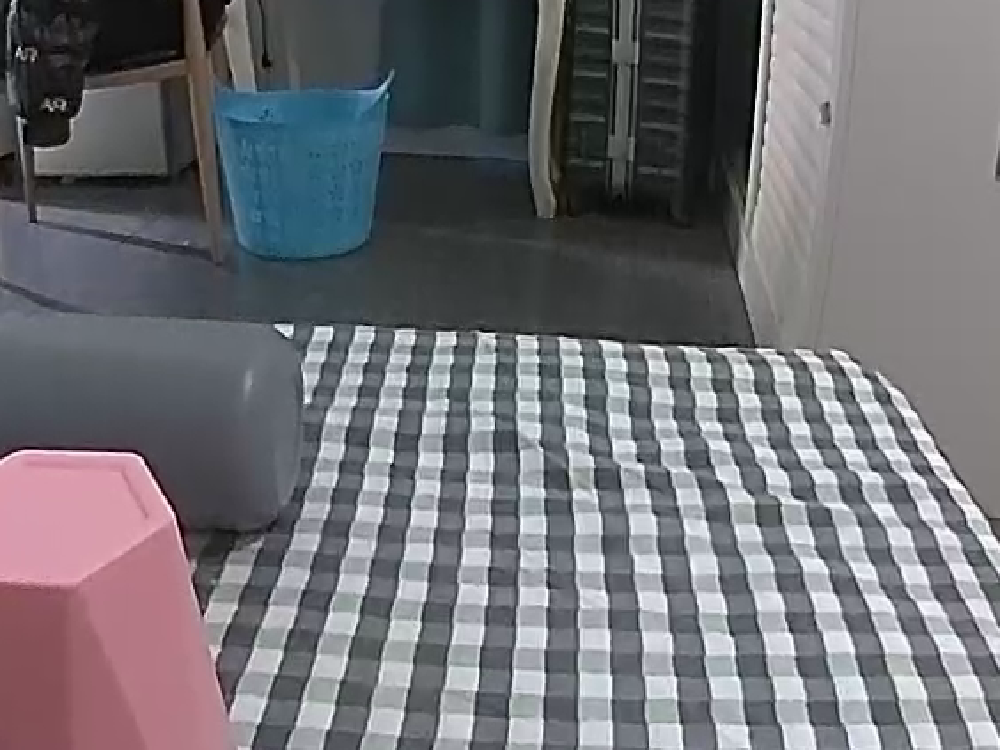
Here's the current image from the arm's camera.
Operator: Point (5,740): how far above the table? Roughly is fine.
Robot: 2 inches
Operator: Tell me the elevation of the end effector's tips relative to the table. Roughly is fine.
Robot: 4 inches
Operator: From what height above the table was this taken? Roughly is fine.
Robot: 8 inches
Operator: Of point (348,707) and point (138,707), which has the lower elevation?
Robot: point (348,707)
